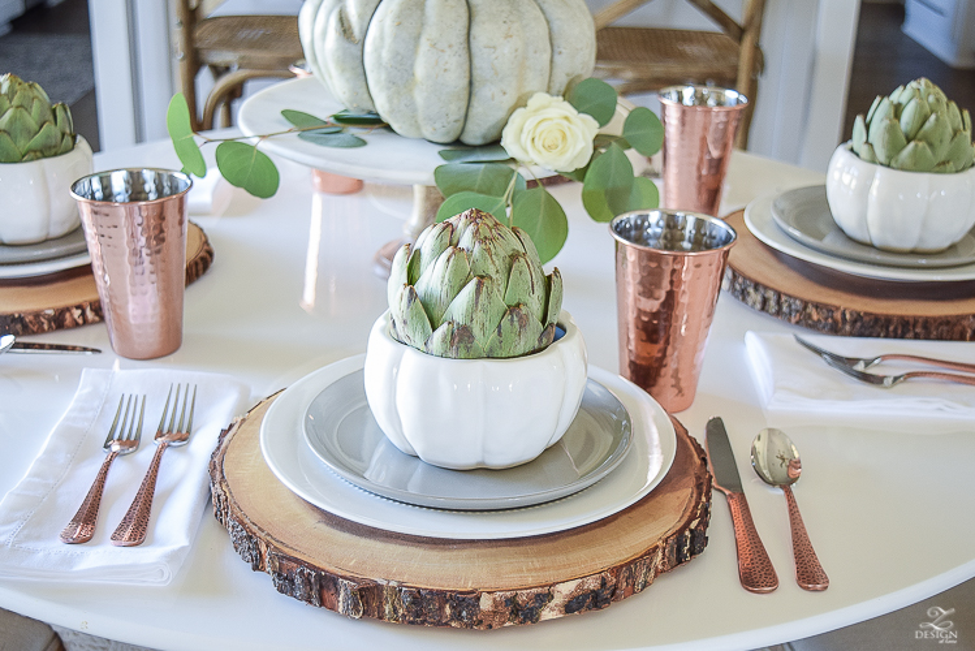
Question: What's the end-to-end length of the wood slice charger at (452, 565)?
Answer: It comes to about 0.287 metres.

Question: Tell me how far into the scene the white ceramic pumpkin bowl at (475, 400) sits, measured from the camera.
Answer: About 0.940 metres.

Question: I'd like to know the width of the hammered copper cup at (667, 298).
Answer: 0.077 metres or so.

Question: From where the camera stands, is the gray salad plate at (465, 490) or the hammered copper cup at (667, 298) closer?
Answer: The closer one is the gray salad plate.

